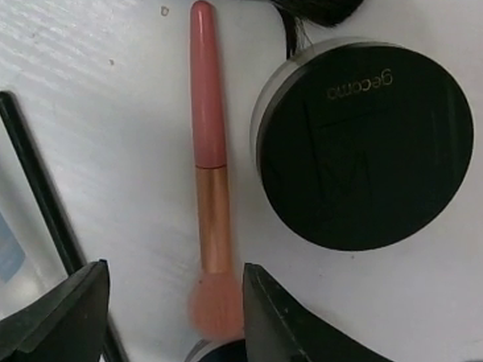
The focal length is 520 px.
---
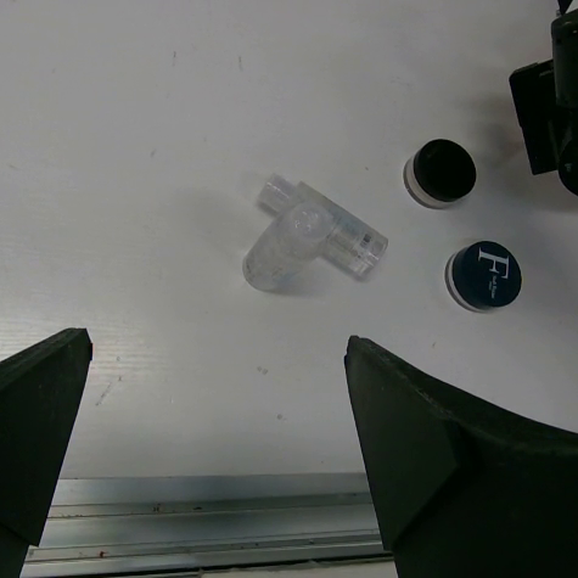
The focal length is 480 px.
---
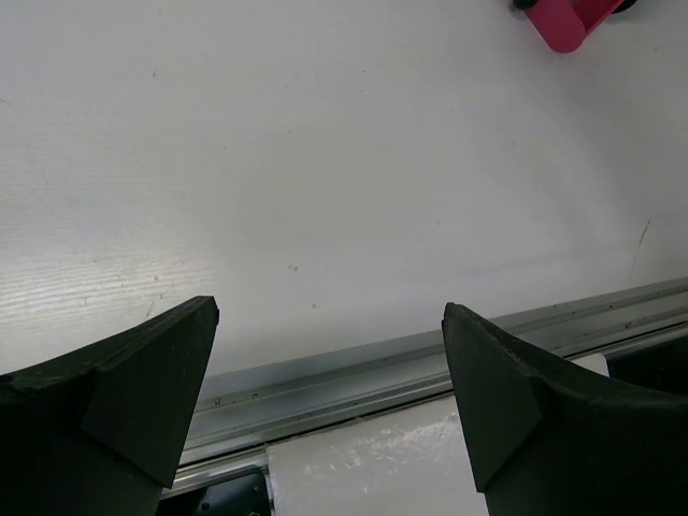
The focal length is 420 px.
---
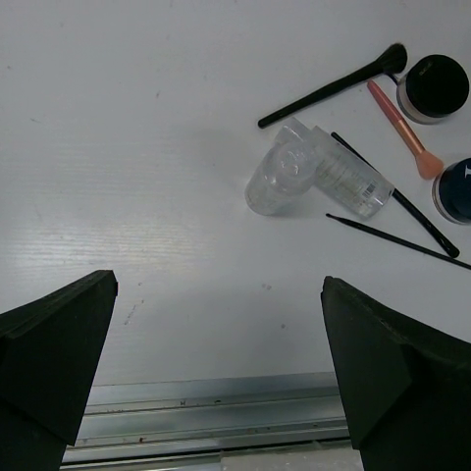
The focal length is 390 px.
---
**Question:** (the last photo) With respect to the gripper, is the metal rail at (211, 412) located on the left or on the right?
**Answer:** left

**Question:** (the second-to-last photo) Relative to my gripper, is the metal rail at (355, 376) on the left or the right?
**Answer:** right

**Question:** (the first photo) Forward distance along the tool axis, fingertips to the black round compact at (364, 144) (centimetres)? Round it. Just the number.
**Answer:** 3

